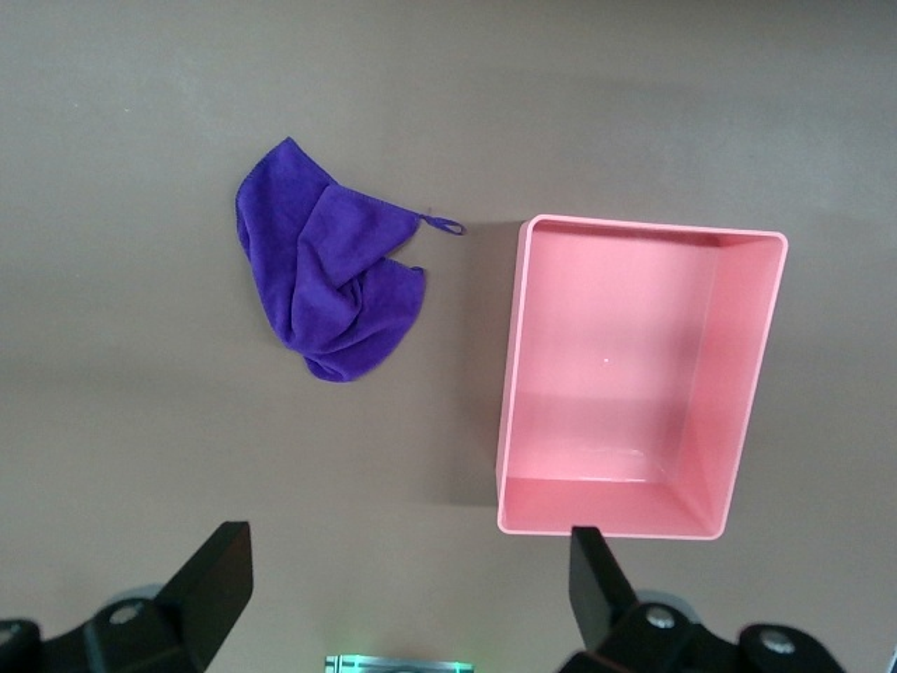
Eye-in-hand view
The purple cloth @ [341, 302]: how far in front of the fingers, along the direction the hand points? 40.1 cm
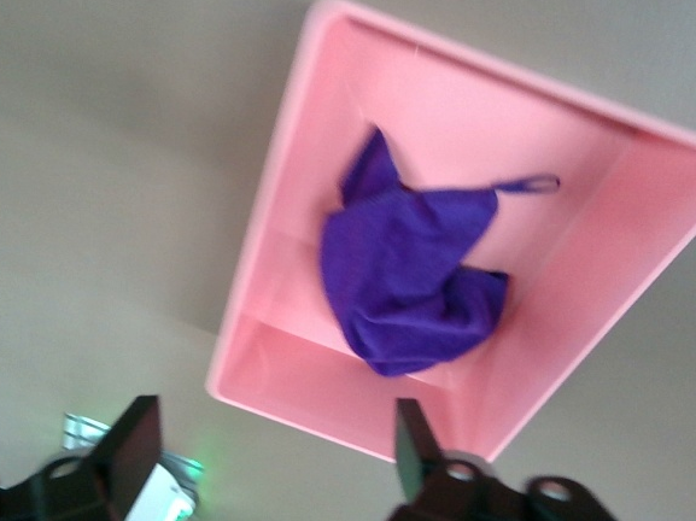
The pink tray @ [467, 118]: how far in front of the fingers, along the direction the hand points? 19.8 cm
